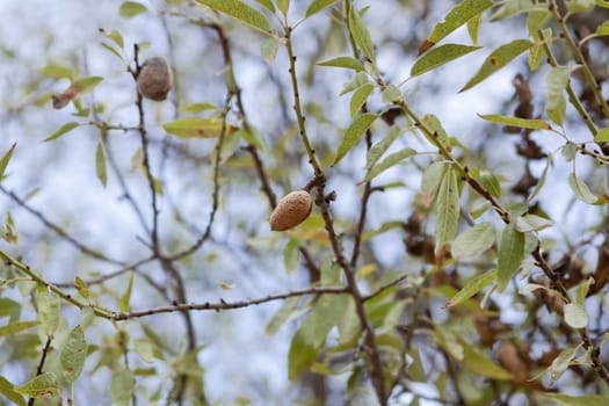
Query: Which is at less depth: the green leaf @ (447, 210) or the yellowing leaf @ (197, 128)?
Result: Going with the green leaf.
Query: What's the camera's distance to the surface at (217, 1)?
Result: I'd estimate 66.9 cm.
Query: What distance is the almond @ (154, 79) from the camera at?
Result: Roughly 85.3 cm.
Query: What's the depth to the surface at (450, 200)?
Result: It's 68.1 cm away.
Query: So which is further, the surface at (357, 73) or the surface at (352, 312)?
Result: The surface at (352, 312) sits farther back.
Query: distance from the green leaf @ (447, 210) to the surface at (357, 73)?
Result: I get 10.1 cm.
